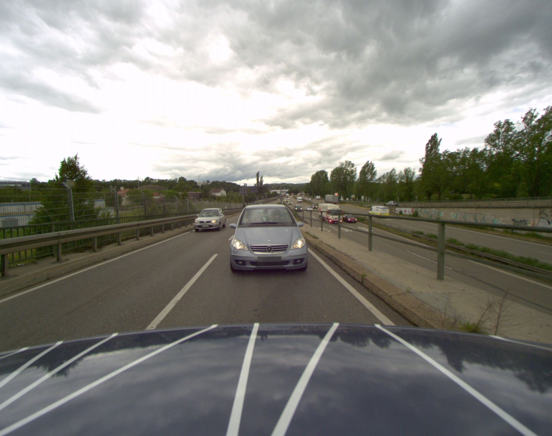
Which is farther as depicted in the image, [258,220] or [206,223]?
[206,223]

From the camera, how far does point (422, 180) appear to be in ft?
206

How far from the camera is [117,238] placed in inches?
329

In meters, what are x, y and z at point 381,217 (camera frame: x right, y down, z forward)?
(23.41, -0.35, 55.96)

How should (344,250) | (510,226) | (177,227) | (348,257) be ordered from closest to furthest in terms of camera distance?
(348,257), (344,250), (177,227), (510,226)

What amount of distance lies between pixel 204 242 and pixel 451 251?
26.0m

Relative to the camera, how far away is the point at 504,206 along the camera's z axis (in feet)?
118

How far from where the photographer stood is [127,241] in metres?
9.95

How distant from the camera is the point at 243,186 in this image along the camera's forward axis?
225ft

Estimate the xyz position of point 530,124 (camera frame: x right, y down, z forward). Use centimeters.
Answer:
(4665, -1751, 4714)

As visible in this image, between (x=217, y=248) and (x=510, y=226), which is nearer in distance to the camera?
(x=217, y=248)

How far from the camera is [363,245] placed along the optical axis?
2807 centimetres

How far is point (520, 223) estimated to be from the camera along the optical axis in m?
34.4

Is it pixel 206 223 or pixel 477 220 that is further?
pixel 477 220

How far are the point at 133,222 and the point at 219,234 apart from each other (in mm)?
4491

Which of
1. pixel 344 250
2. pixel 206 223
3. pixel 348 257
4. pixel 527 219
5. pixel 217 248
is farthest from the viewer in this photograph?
pixel 527 219

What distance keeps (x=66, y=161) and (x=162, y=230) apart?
5353mm

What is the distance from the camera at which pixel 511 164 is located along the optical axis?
4562 centimetres

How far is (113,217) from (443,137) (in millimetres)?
82809

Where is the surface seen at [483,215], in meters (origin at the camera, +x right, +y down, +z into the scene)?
(31.83, -0.48, 39.72)

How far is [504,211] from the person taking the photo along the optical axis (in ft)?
119

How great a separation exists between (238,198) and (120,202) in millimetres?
48152

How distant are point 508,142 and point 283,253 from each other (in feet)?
201
